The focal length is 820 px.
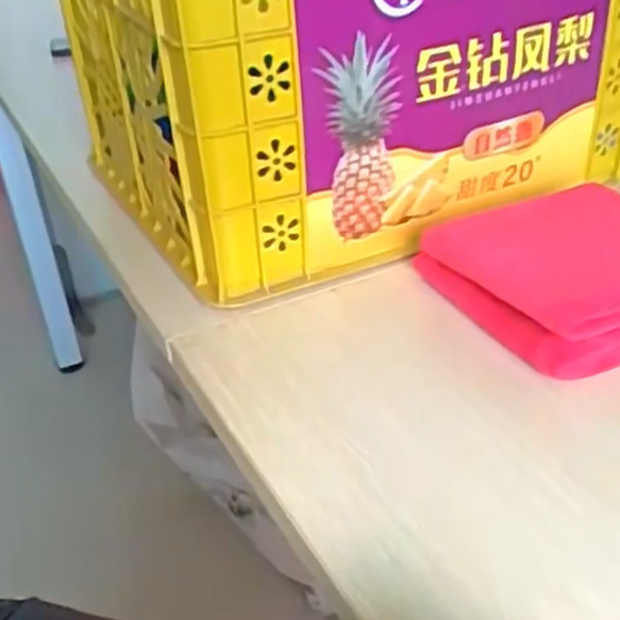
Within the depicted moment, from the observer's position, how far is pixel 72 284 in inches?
92.96

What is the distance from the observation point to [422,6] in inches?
24.66

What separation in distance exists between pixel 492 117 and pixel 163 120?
10.86 inches

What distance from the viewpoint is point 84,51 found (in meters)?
0.85

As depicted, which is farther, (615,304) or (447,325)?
(447,325)

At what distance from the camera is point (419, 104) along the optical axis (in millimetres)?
656

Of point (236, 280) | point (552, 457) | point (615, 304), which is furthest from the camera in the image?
point (236, 280)

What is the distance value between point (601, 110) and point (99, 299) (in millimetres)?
1841

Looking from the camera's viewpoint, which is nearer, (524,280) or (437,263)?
(524,280)

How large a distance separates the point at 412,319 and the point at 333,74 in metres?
0.19

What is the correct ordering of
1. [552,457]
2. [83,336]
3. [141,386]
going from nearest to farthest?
[552,457] < [141,386] < [83,336]

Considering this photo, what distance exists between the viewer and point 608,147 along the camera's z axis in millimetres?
805

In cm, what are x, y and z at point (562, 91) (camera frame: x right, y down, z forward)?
(22.5, -19.5, 72.8)

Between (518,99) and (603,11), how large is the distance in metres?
0.11

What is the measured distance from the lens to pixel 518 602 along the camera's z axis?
0.39 meters

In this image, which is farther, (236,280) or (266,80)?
(236,280)

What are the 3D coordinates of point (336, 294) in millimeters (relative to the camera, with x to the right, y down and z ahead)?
(22, -13, 665)

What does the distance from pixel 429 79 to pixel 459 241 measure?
0.428ft

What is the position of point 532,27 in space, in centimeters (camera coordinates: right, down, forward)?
(18.4, -23.4, 67.6)

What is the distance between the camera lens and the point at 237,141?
1.942ft

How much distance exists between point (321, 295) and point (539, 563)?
0.31 metres

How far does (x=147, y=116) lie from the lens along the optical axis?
684mm

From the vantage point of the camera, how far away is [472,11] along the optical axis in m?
0.65
